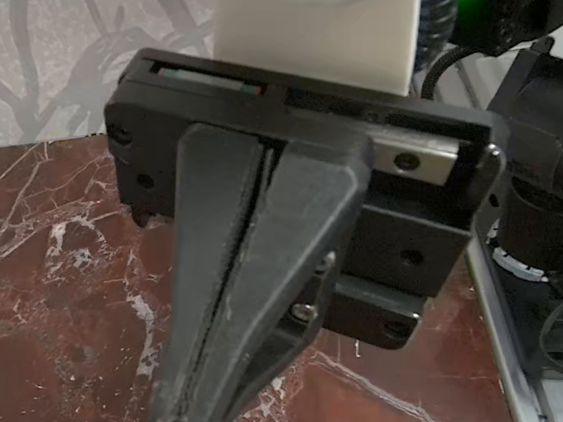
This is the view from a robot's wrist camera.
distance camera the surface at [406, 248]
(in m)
0.168 meters.

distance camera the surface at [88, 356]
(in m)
0.425 meters.

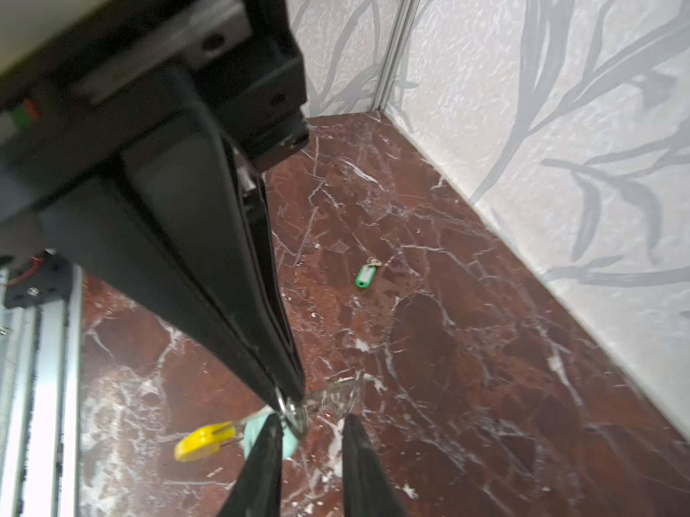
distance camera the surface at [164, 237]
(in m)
0.067 meters.

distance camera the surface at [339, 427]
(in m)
0.345 meters.

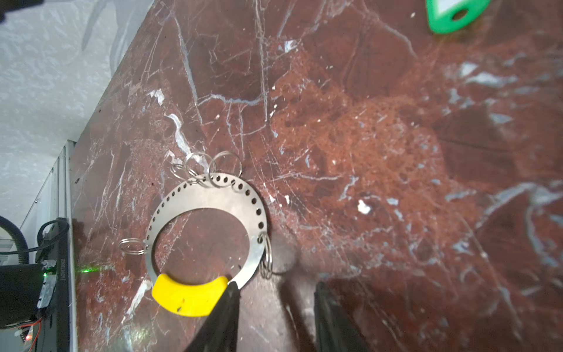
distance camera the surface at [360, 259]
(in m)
0.093 meters.

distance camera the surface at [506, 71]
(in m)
0.081 meters.

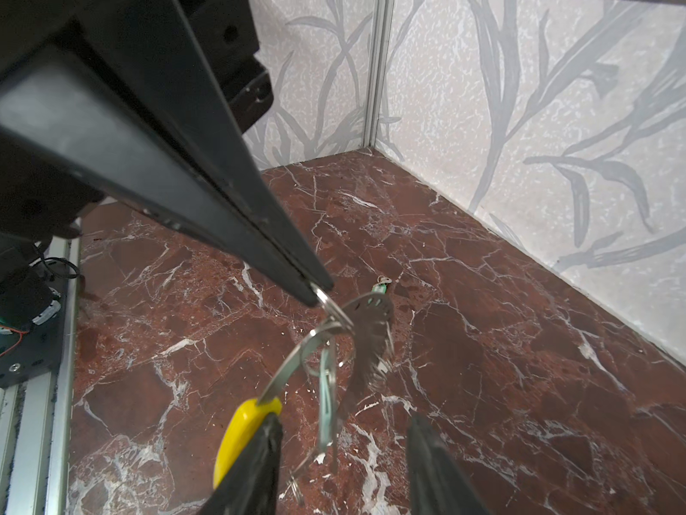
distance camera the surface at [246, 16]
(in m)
0.103 meters.

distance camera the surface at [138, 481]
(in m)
0.276 meters.

